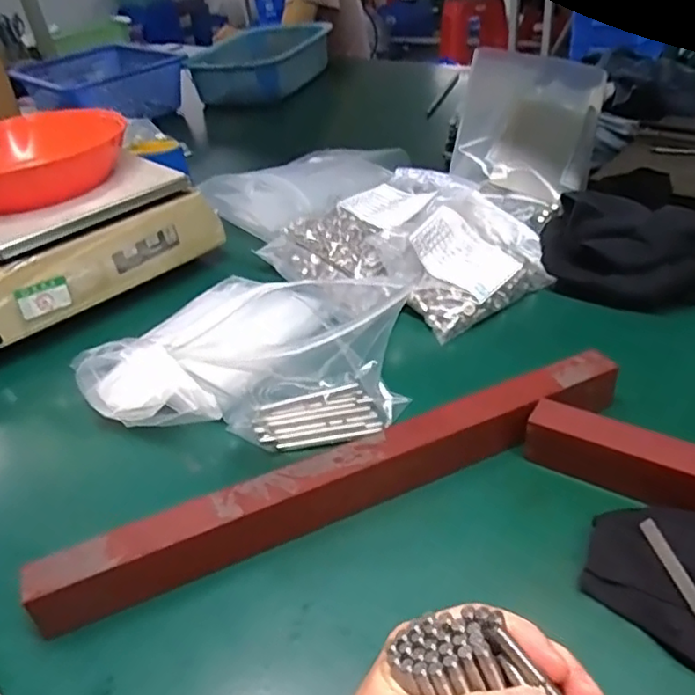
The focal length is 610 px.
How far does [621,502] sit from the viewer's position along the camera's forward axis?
36.7 cm

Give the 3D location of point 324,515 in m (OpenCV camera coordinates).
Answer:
(-0.015, 0.106, 0.387)

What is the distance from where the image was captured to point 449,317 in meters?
0.55

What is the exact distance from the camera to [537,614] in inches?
13.54

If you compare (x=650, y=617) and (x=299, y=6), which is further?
(x=299, y=6)

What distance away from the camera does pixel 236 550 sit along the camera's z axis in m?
0.37

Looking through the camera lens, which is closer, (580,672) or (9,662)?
(580,672)

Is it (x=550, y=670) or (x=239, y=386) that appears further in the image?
(x=239, y=386)

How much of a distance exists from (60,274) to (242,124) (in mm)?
817

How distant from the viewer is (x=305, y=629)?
1.115 feet

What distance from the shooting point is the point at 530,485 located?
1.291ft

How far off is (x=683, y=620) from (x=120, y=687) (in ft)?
0.96

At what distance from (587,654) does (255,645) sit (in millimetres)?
177

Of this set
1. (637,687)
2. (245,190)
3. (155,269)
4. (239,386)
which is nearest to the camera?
(637,687)

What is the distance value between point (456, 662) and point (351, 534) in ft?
0.52

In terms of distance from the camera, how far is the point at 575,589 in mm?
344

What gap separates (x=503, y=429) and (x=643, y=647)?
5.91 inches

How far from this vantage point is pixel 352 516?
1.293 feet

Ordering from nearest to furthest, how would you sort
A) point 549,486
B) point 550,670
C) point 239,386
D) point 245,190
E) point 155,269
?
point 550,670 → point 549,486 → point 239,386 → point 155,269 → point 245,190

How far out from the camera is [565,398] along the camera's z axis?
0.42m

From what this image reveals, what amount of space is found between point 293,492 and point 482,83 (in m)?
0.52

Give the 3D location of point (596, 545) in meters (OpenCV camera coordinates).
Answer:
(0.140, 0.111, 0.343)

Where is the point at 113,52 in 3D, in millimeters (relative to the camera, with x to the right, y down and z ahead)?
(-523, -660, 1371)
